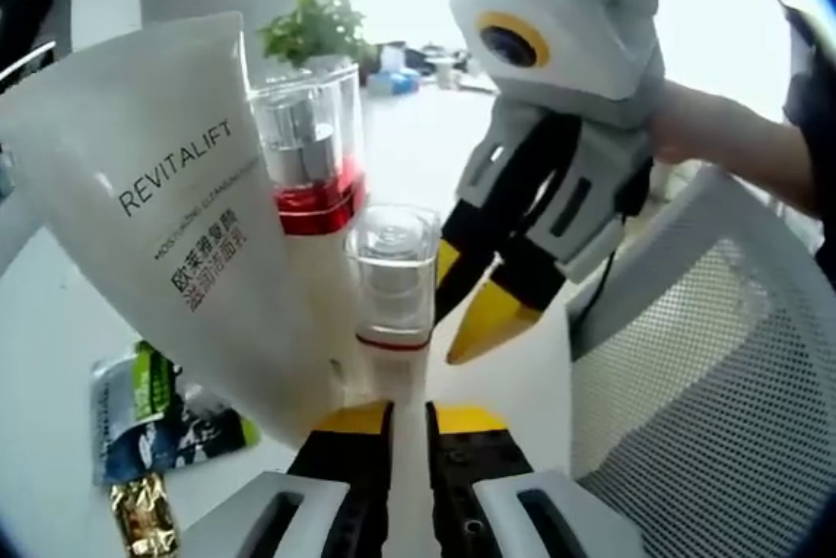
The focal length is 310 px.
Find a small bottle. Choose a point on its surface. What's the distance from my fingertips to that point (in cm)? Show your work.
Where the fingertips would meet: pixel (392, 388), depth ≈ 12.4 cm
Small bottle: pixel (393, 238), depth ≈ 9.1 cm
Forward = object depth - fingertip depth = 9.1 - 12.4 = -3.3 cm
Right of the fingertips ≈ 0.1 cm
Down from the fingertips ≈ -5.9 cm
Total distance = sqrt(forward^2 + right^2 + down^2) = sqrt((-3.3)^2 + 0.1^2 + (-5.9)^2) = 6.8 cm
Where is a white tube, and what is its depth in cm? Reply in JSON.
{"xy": [156, 171], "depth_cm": 3.8}
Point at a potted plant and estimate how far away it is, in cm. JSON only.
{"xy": [321, 25], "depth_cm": 67.6}
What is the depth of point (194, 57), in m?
0.04
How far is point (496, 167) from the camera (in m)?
0.13
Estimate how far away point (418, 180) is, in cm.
36.5
